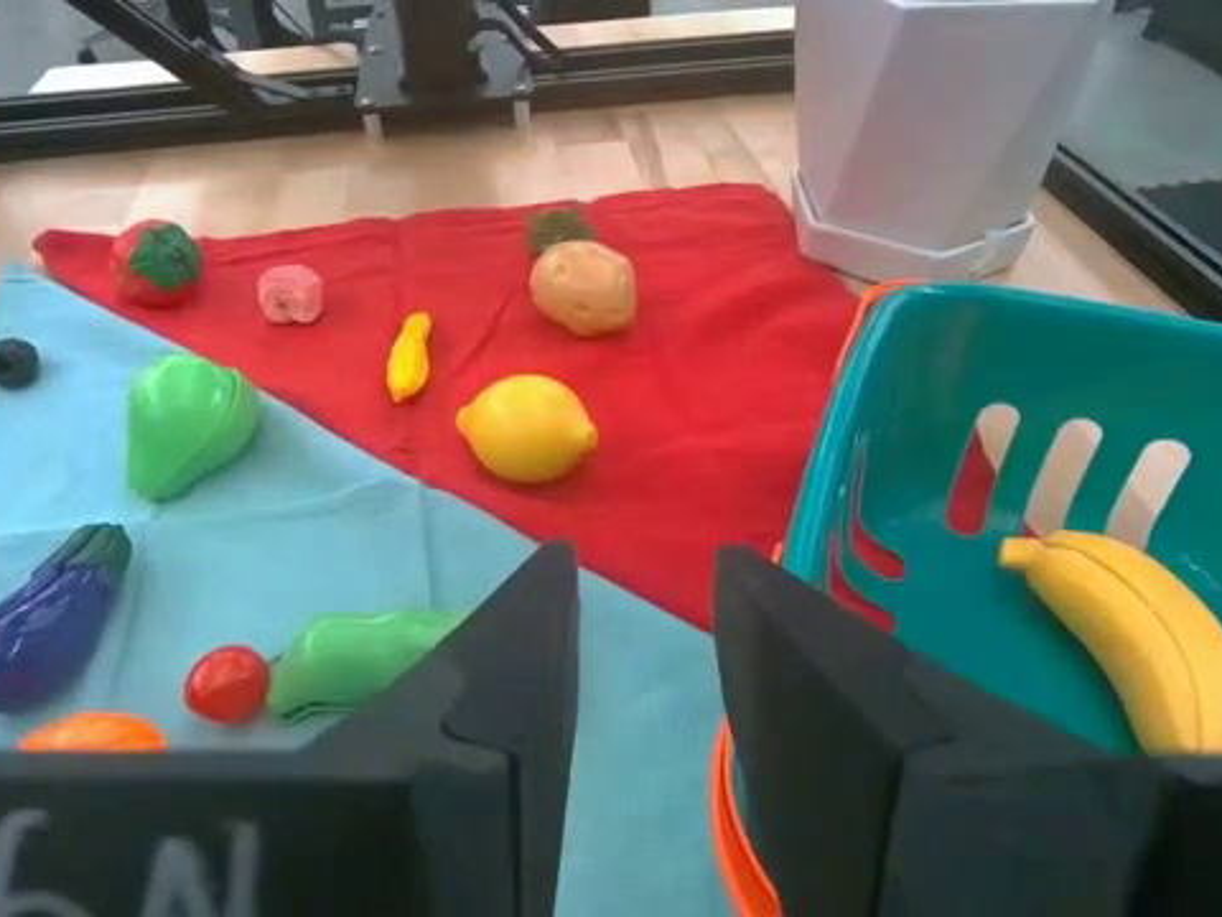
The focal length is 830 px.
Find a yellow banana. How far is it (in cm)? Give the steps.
Location: (1111, 625)
Edge pixels: (1103, 671), (1198, 598)
Size in pixels = √((1198 - 1103)² + (671 - 598)²) = 120 px
True size ≈ 3.6 cm
Distance from the camera = focal length · true size / size in pixels = 830 · 3.6 / 120 = 24.9 cm
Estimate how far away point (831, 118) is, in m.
0.409
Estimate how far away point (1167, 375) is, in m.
0.275
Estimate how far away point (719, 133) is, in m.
0.584
